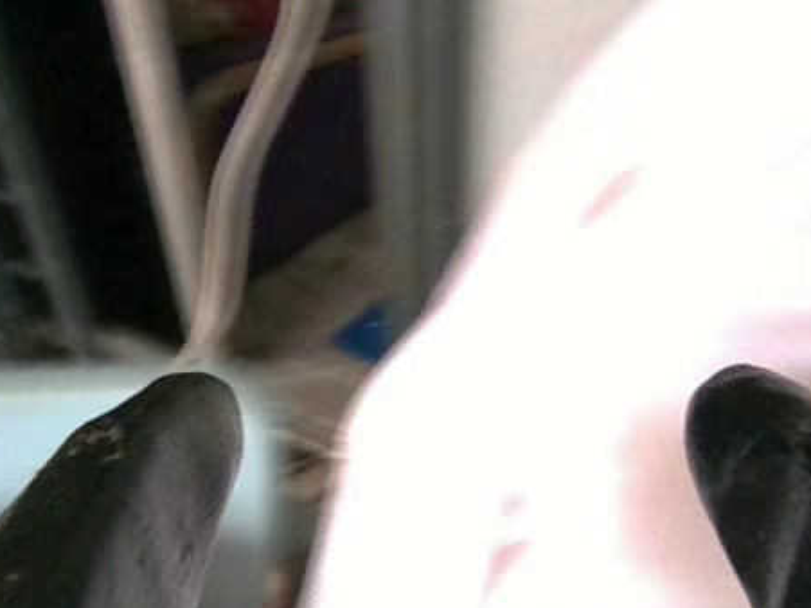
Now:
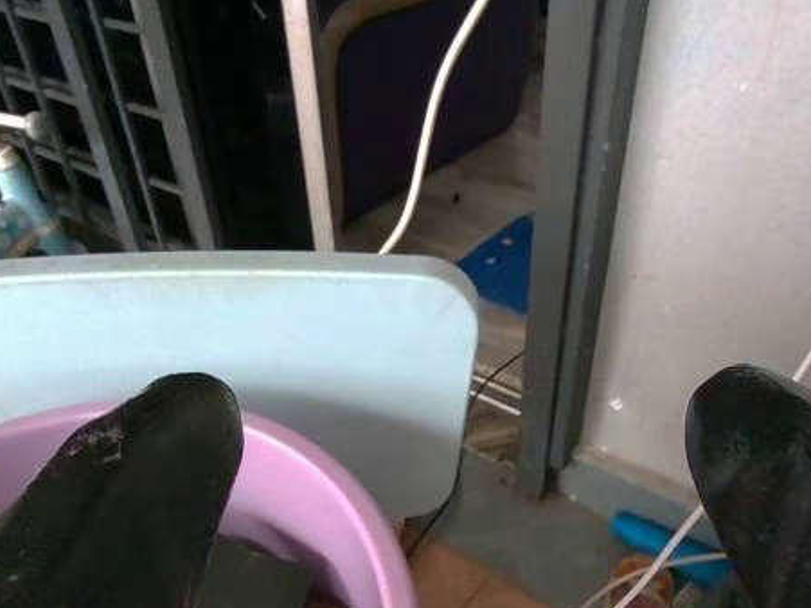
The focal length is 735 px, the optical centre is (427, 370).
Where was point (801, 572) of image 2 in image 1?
on the gripper
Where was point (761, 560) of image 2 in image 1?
on the gripper
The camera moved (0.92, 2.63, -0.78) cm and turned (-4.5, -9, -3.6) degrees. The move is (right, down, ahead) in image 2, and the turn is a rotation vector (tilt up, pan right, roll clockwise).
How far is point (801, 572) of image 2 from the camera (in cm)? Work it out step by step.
Same point in image 1: it moves with the camera, so can't triangulate
Estimated depth ≈ 7.6 cm
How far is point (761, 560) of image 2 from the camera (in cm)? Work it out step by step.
Same point in image 1: it moves with the camera, so can't triangulate
Estimated depth ≈ 8.4 cm
